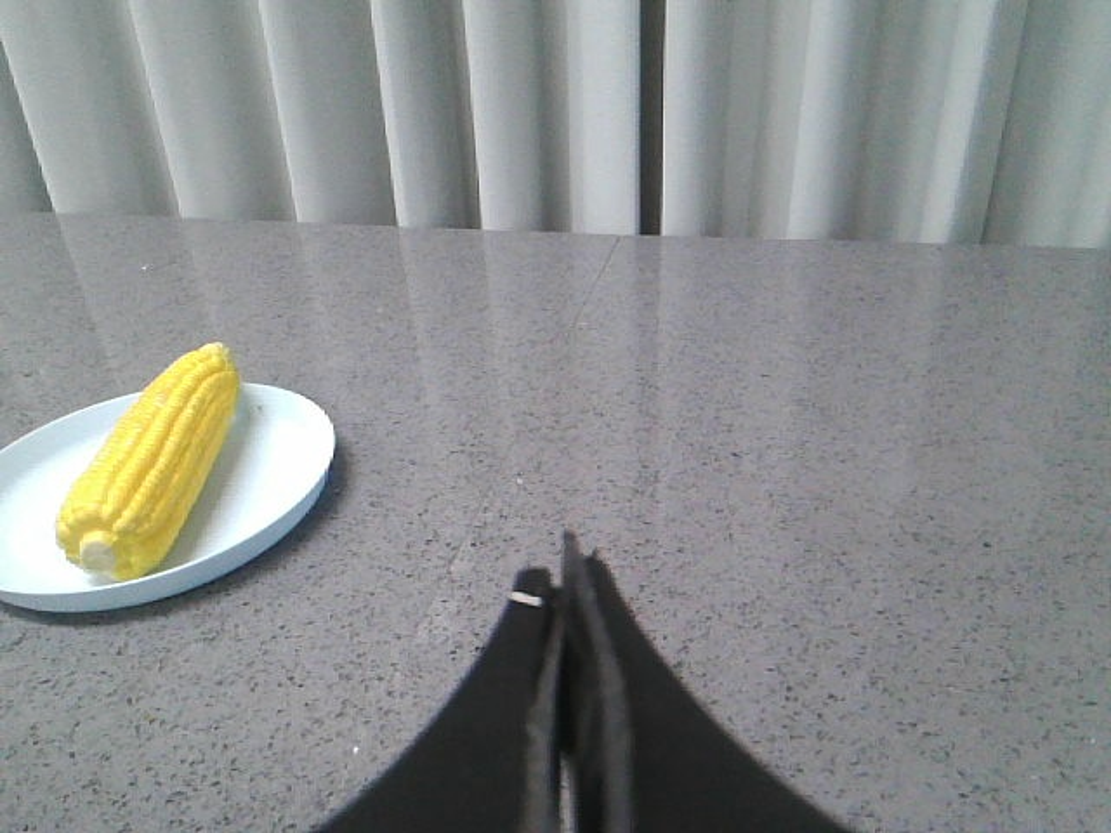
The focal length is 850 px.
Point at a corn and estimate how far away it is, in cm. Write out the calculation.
Position in the image: (129, 504)
Opposite edges: (112, 433), (203, 484)
Apparent size = √((203 − 112)² + (484 − 433)²) = 104 px
Actual size ≈ 4.8 cm
Distance from the camera = focal length × actual size / apparent size = 850 × 4.8 / 104 = 39.2 cm
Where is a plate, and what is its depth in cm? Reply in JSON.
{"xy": [268, 476], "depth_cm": 45.5}
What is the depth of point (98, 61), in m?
0.864
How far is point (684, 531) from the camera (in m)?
0.408
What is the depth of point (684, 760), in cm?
7.0
